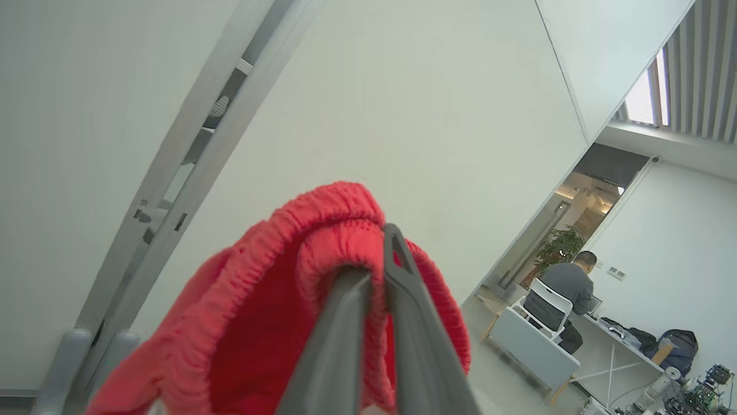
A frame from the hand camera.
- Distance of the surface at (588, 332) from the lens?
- 255.8 centimetres
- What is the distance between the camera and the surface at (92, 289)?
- 44.9 centimetres
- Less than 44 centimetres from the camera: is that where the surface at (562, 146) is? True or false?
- false
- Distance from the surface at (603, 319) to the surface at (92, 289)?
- 348.8 centimetres
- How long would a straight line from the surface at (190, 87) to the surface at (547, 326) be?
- 290.7 centimetres
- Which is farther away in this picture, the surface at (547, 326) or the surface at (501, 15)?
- the surface at (547, 326)
